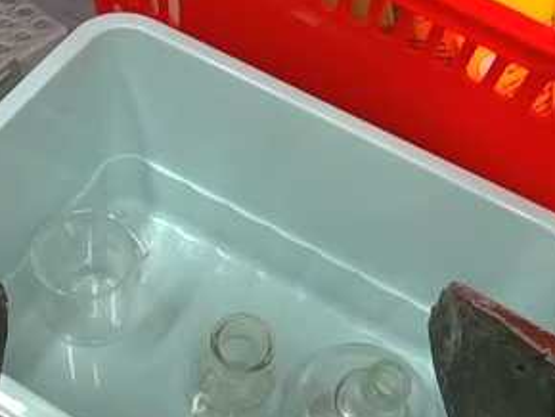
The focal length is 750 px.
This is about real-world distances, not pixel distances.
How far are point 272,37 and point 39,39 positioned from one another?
0.736ft

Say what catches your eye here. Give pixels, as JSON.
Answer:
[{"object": "glass beaker", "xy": [85, 272]}]

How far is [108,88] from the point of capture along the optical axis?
0.42 meters

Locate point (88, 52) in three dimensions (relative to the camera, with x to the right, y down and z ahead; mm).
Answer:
(-100, -83, 393)

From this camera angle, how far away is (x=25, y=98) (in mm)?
361

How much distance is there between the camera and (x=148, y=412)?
42.8 cm

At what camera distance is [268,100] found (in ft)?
1.29

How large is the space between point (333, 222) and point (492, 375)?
1.048ft

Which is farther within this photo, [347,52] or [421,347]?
[421,347]

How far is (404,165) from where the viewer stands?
1.258ft

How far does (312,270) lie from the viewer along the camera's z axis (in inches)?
18.56

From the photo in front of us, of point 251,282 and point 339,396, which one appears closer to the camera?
point 339,396

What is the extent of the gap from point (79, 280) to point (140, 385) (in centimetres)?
7.6

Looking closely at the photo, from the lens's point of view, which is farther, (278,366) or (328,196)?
(278,366)

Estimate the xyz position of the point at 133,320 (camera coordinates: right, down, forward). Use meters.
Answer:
(-0.089, 0.069, 0.457)

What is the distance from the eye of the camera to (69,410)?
42.1 centimetres

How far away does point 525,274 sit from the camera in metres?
0.39

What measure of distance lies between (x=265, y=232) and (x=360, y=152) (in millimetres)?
104
